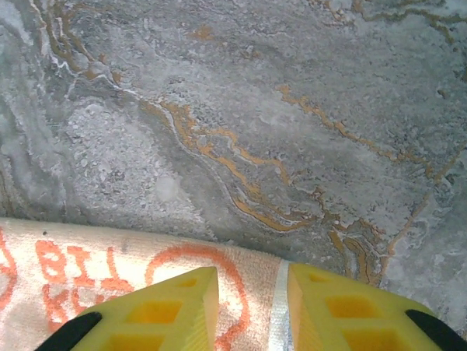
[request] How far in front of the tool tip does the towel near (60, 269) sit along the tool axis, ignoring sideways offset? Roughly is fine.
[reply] 4 centimetres
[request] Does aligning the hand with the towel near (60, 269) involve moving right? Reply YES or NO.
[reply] NO
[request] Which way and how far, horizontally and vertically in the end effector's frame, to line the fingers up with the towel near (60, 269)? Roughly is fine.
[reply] left 9 centimetres; down 4 centimetres
